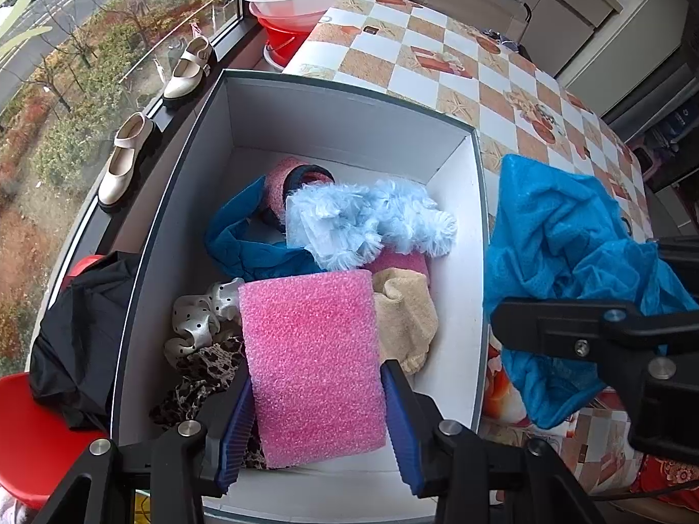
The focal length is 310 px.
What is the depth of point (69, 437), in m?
0.32
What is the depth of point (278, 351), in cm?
10.1
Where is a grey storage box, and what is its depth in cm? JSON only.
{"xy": [341, 100], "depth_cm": 20.5}
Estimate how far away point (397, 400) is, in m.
0.09
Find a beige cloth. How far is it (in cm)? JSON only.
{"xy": [403, 313], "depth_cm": 19.7}
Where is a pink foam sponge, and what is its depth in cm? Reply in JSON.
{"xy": [311, 359], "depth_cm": 10.2}
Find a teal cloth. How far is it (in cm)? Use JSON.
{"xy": [239, 243], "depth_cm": 21.2}
